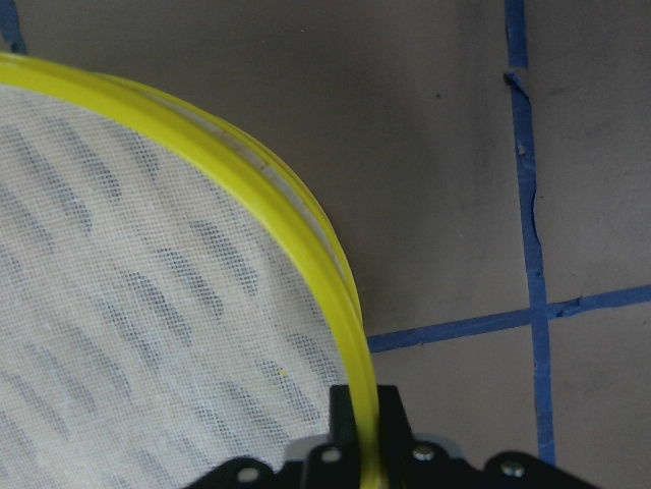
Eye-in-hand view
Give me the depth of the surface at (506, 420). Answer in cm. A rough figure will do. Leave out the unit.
28
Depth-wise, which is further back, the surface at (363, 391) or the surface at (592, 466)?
surface at (592, 466)
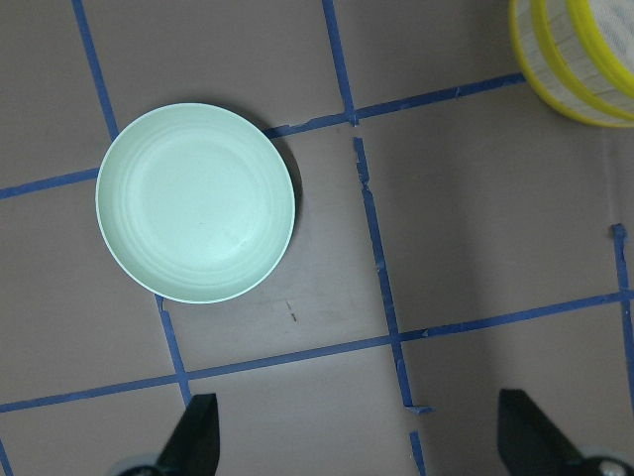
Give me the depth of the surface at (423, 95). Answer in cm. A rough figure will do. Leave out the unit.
45
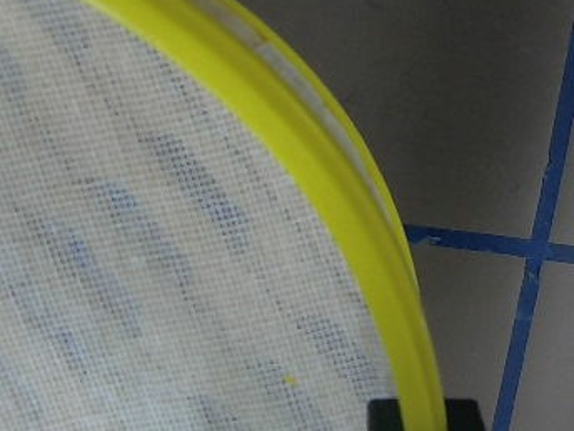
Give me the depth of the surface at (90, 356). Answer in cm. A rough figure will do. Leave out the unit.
18
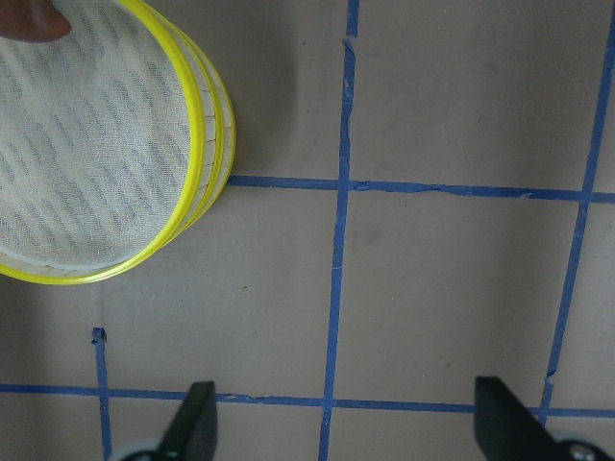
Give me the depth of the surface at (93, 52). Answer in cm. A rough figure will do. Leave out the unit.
32
